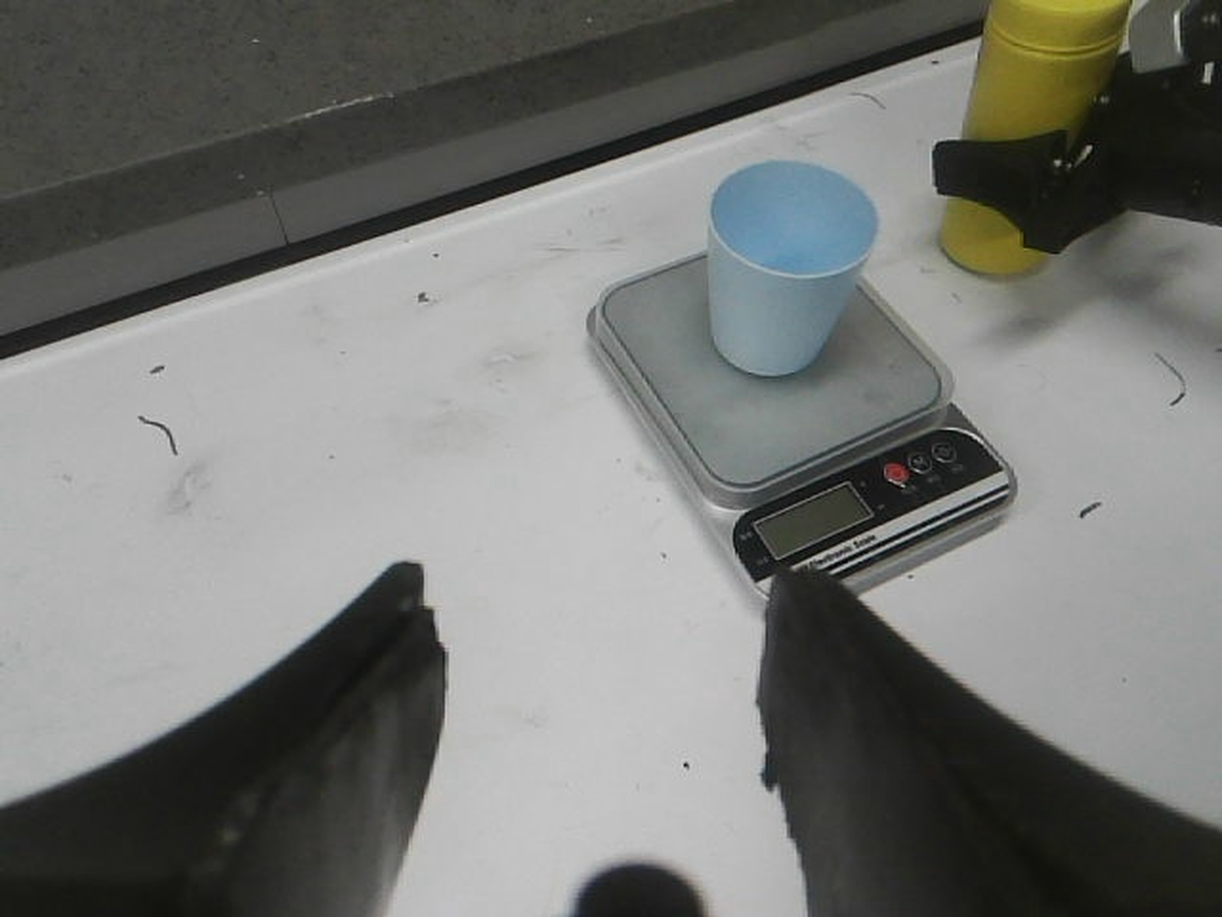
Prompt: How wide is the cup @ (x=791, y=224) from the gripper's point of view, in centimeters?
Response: Probably around 6.6 centimeters.

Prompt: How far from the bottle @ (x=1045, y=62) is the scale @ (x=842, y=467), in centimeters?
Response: That's roughly 21.0 centimeters.

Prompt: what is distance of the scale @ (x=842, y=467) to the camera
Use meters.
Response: Roughly 0.449 meters from the viewpoint.

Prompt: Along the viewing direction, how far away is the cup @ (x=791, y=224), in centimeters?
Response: It's about 44.2 centimeters away.

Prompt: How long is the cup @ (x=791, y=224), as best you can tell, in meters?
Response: Around 0.098 meters long.

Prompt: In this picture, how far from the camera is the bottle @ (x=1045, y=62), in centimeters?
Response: 43.9 centimeters.

